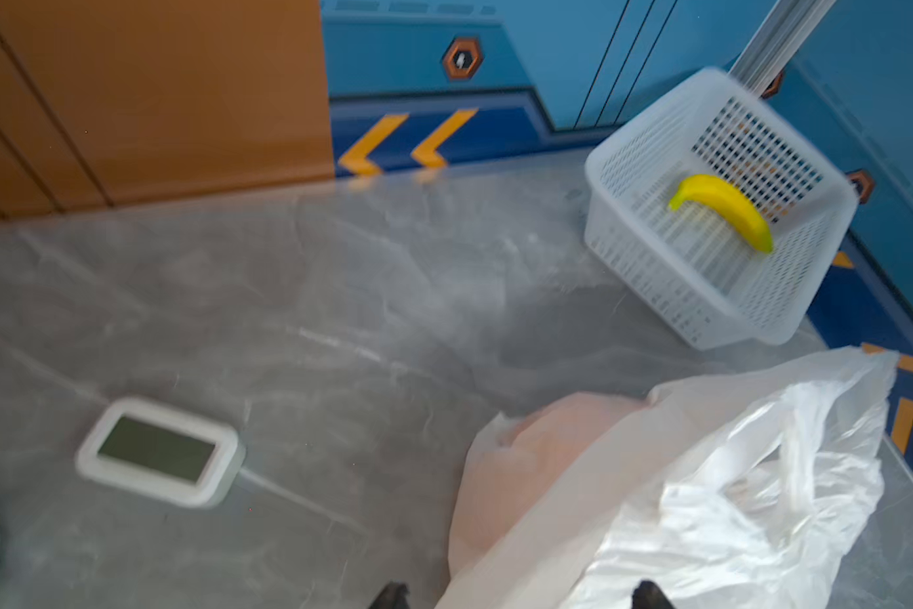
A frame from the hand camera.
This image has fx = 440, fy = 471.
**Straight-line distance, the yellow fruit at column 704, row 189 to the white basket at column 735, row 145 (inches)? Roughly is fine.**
4 in

